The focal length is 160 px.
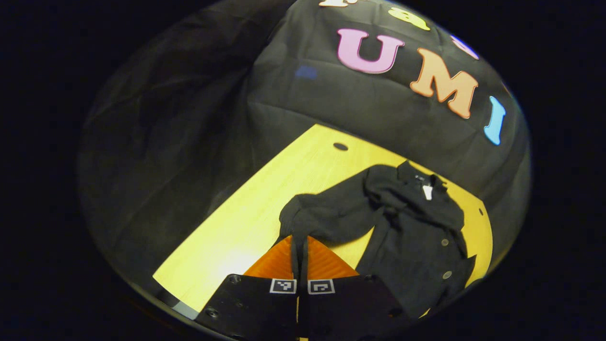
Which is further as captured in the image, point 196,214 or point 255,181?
point 196,214

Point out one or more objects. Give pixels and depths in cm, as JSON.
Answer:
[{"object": "bench", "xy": [245, 223], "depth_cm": 20.3}, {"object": "white tag", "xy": [428, 192], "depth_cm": 30.6}, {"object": "sleeve", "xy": [327, 219], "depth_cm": 21.2}, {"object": "garment", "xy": [413, 238], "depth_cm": 19.6}]

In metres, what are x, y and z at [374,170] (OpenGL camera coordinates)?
(0.167, 0.001, -0.331)

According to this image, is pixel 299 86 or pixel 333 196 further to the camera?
pixel 299 86

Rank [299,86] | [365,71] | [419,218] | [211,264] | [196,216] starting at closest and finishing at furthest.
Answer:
[211,264]
[419,218]
[365,71]
[196,216]
[299,86]

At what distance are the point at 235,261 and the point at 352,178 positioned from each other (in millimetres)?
277

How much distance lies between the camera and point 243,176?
89.8cm

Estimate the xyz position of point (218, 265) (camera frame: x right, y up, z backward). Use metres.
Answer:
(-0.112, -0.141, -0.139)

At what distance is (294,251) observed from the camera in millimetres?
107

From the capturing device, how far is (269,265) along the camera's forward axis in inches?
3.32

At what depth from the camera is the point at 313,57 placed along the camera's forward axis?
0.527 meters

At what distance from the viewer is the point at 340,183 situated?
0.298m

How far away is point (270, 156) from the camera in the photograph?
2.897ft

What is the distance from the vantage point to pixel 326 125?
676 mm

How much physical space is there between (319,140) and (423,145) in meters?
0.500

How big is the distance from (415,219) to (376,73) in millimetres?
631

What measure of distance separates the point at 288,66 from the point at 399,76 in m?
0.519

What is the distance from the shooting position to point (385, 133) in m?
0.585
